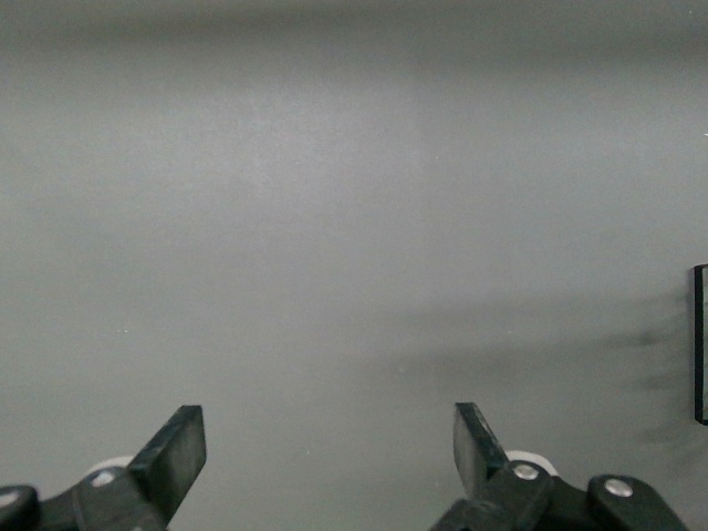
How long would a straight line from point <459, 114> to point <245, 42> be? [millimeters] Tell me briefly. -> Estimated: 288 millimetres.
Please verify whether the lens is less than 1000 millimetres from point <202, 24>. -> Yes
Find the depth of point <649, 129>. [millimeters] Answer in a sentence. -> It's roughly 547 millimetres from the lens.
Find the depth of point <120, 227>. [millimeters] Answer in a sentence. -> I'd estimate 578 millimetres.
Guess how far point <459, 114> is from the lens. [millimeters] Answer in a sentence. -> The camera is 549 millimetres from point <459, 114>.
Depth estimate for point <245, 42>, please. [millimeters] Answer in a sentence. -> The camera is 541 millimetres from point <245, 42>.
